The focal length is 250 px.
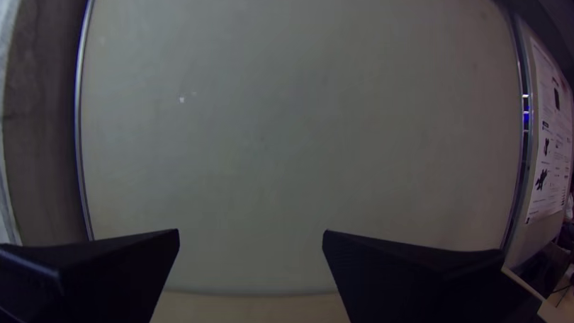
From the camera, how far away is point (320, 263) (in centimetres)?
57.1

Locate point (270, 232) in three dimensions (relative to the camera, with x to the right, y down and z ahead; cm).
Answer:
(-3.6, 16.1, 54.0)

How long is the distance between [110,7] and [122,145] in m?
0.356

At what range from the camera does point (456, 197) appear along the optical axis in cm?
61.4

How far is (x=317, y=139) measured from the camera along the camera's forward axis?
527mm

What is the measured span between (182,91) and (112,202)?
316 millimetres

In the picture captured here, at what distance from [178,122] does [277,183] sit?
0.810 ft

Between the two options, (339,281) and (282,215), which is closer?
(339,281)

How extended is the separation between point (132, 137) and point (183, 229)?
0.240m

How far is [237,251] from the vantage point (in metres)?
0.535

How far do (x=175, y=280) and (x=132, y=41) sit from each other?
0.593 meters

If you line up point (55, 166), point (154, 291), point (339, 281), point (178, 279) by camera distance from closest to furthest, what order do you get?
point (154, 291) → point (339, 281) → point (55, 166) → point (178, 279)

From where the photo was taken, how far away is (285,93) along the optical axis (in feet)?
1.640

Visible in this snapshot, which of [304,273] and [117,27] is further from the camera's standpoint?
[304,273]

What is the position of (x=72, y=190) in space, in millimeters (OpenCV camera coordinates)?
(-513, 66, 422)

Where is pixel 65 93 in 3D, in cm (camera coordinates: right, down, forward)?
(-49.7, -16.9, 37.4)

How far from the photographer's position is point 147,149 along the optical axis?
0.466 m

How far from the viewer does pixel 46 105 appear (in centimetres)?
32.2

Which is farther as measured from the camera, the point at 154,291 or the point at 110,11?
the point at 110,11

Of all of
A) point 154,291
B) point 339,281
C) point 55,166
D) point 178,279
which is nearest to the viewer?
point 154,291

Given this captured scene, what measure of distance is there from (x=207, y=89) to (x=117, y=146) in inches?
9.58

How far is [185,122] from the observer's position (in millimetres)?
473

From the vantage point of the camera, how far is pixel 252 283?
553 mm
